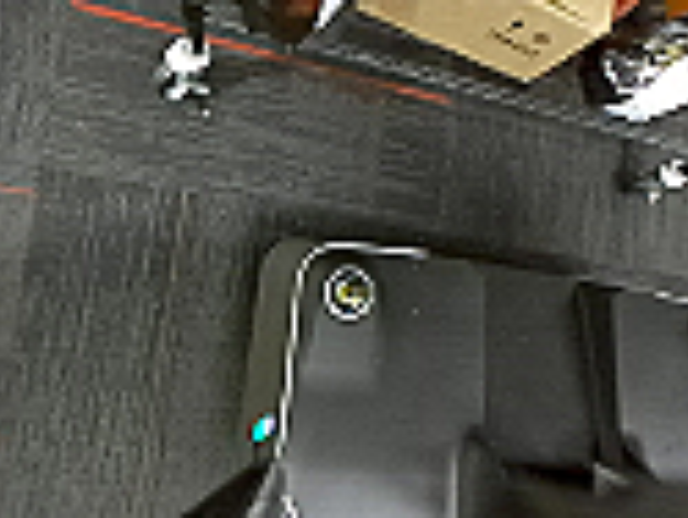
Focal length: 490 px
Between the small caster at x=184, y=63 and the brown cardboard box at x=498, y=30, what's the distance? [cm]
Answer:
41.0
For the spot at pixel x=112, y=311 and the spot at pixel x=602, y=443, which is farther from the camera?
Answer:
spot at pixel x=112, y=311
Check whether the brown cardboard box at x=498, y=30 lies at a greater depth than the spot at pixel x=178, y=162.
Answer:
no
What depth does the camera see the small caster at x=184, y=63 at? [cm]
Answer:
67.7
Depth reading at the spot at pixel x=195, y=206? [cm]
Answer:
74.1
What depth would a depth sensor at the camera report for the spot at pixel x=52, y=377? [cm]
Answer:
66.0
